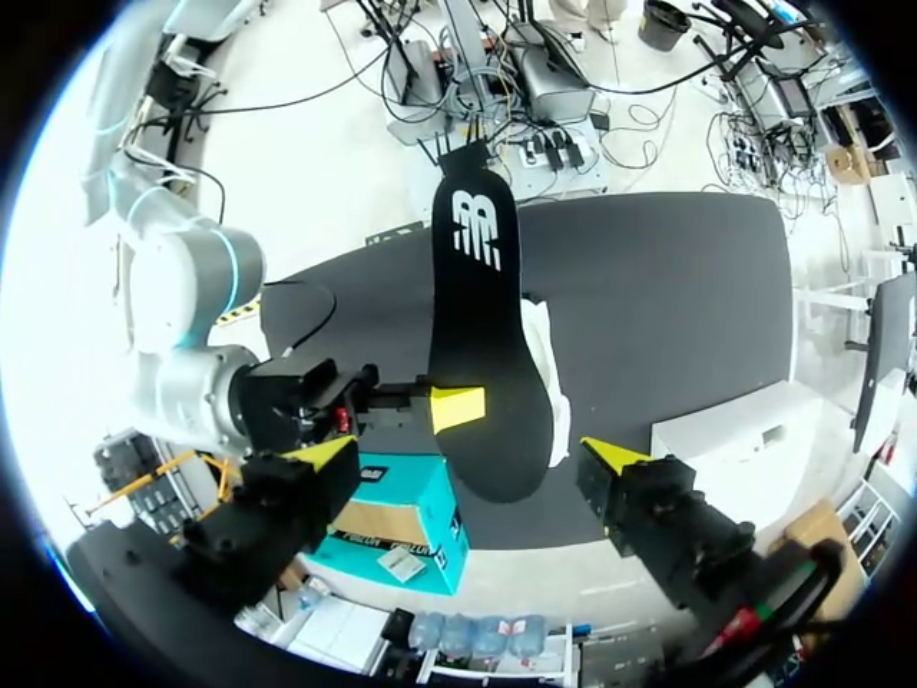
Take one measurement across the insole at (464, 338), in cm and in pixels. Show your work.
Physical span ≈ 6.1 cm
Opposite edges: (432, 343), (522, 331)
Span in pixels = sqrt((522 - 432)^2 + (343 - 331)^2) = 91 px
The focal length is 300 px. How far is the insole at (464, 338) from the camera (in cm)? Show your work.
Distance = focal length * physical span / span in pixels = 300 * 6.1 / 91 = 20.1 cm
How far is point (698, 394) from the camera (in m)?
0.43
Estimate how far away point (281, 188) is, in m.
1.38
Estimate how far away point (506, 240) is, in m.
0.19
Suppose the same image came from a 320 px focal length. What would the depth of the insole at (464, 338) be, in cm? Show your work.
Distance = focal length * physical span / span in pixels = 320 * 6.1 / 91 = 21.5 cm
